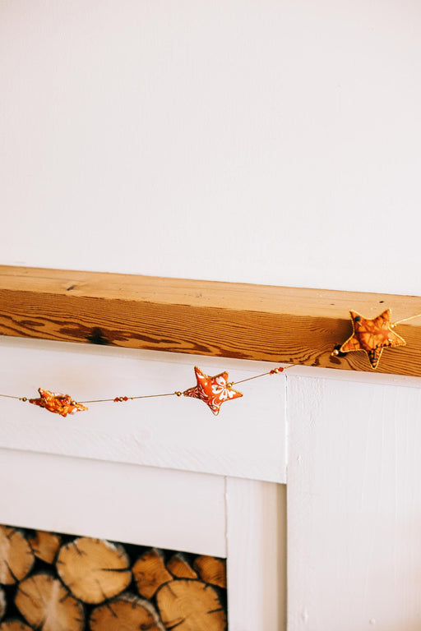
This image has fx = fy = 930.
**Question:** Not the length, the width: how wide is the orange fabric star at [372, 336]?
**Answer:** about 6.1 centimetres

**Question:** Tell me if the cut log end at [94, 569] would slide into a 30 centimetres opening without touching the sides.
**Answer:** yes

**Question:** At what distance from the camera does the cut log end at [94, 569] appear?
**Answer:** about 143.2 centimetres

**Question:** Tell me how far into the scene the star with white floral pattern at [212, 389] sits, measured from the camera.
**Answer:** about 114.9 centimetres

